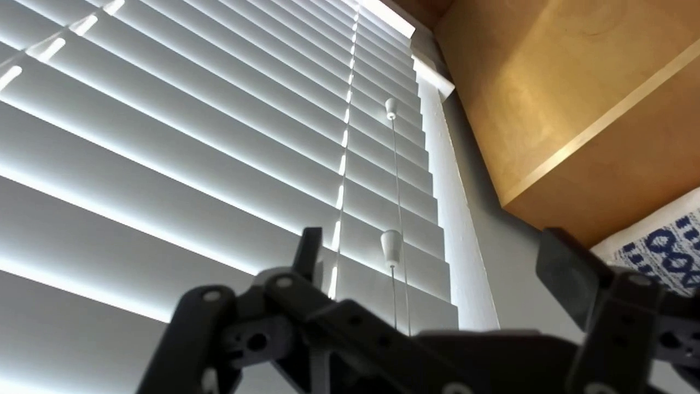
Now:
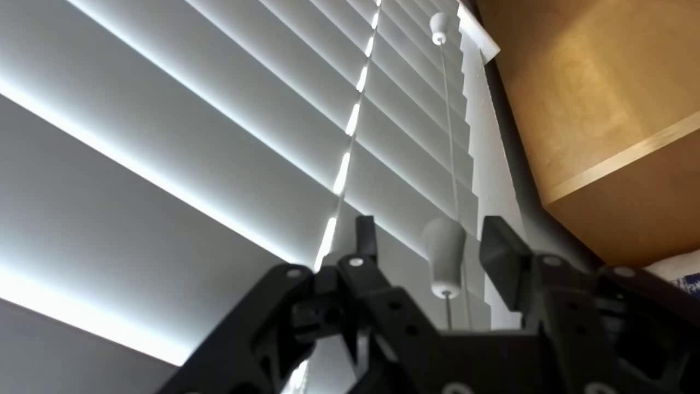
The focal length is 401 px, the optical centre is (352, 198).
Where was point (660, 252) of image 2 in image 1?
[606, 230]
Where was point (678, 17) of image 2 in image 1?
[580, 48]
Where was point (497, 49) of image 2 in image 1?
[453, 87]
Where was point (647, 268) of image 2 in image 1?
[597, 245]
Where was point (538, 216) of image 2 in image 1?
[500, 216]
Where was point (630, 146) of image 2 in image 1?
[555, 152]
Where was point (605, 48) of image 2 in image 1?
[533, 76]
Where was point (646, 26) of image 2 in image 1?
[559, 56]
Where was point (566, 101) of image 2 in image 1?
[511, 121]
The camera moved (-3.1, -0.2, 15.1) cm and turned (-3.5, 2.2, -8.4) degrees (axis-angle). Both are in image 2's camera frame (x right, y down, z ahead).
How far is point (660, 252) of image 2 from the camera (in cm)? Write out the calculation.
Match in image 1: (606, 230)
Lens distortion: small
With the camera's turn undone = (606, 230) rotated by (3.5, -2.2, 8.4) degrees = (578, 240)
Disparity in x = 578 - 660 = -82 px
Pixels from centre = 578 - 352 = 226 px
Depth = (focal length × move right - pixels from centre × move ahead) / disparity = (401 × (-3.1) - 226 × 15.1) / (-82) = (-1243.1 - 3412.6) / (-82) = -4655.7 / (-82) = 56.8 cm
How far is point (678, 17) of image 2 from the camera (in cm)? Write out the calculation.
Match in image 1: (580, 48)
Lens distortion: small
With the camera's turn undone = (580, 48) rotated by (3.5, -2.2, 8.4) degrees = (586, 57)
Disparity in x = 586 - 678 = -92 px
Pixels from centre = 586 - 352 = 234 px
Depth = (focal length × move right - pixels from centre × move ahead) / disparity = (401 × (-3.1) - 234 × 15.1) / (-92) = (-1243.1 - 3533.4) / (-92) = -4776.5 / (-92) = 51.9 cm
